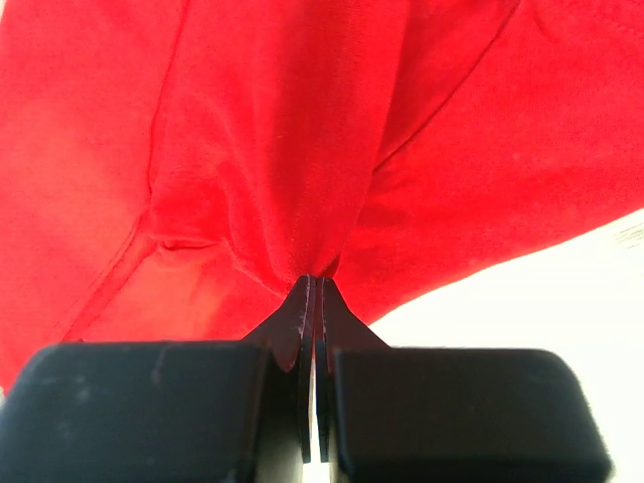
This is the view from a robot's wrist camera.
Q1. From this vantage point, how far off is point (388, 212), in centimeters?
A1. 16.6 centimeters.

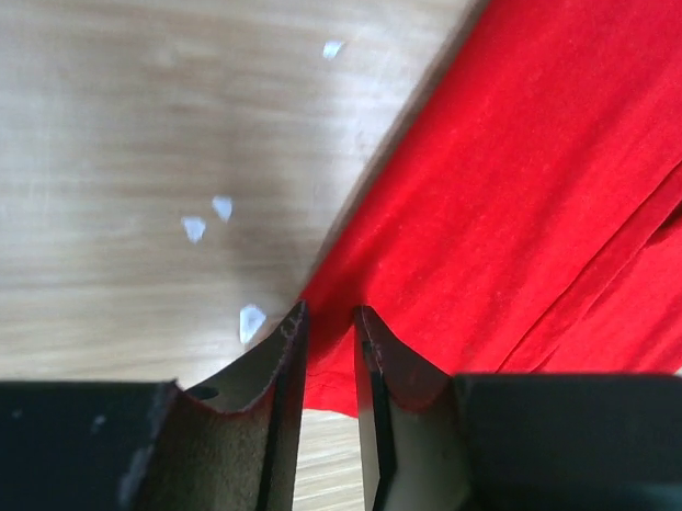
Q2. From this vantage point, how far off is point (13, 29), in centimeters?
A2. 8.8 centimeters.

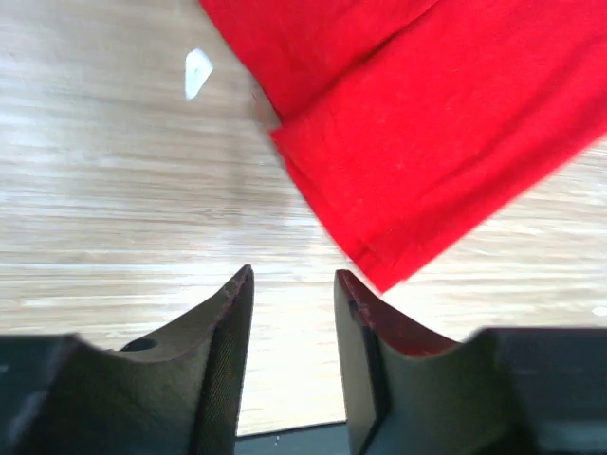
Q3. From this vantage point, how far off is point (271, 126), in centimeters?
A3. 15.3 centimeters.

